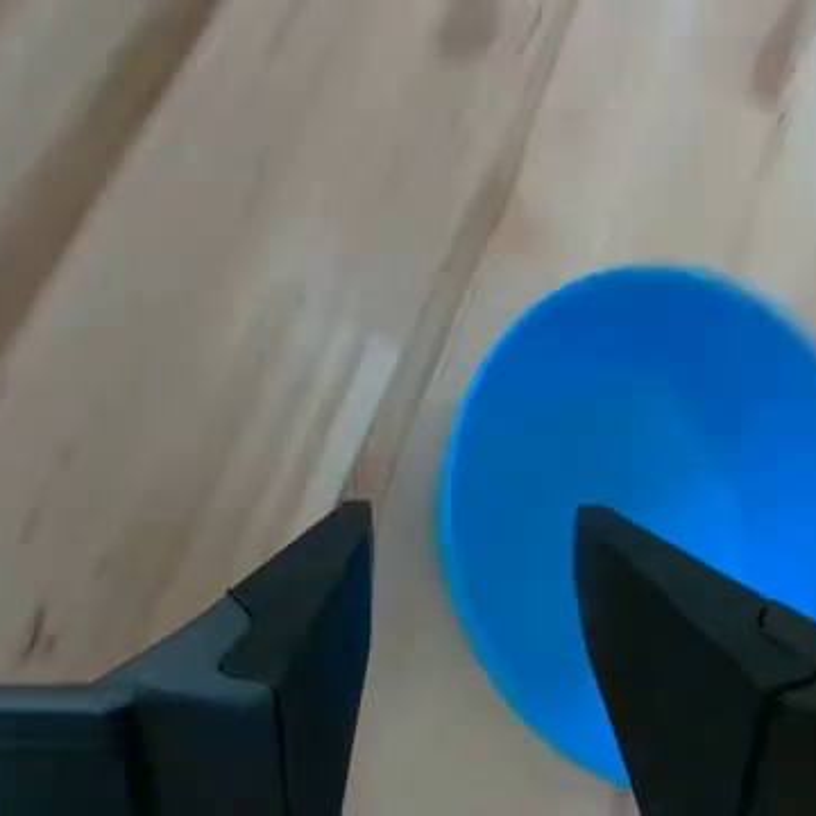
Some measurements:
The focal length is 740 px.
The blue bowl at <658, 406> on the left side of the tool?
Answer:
no
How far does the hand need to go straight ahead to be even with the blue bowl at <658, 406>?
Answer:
roughly 11.5cm
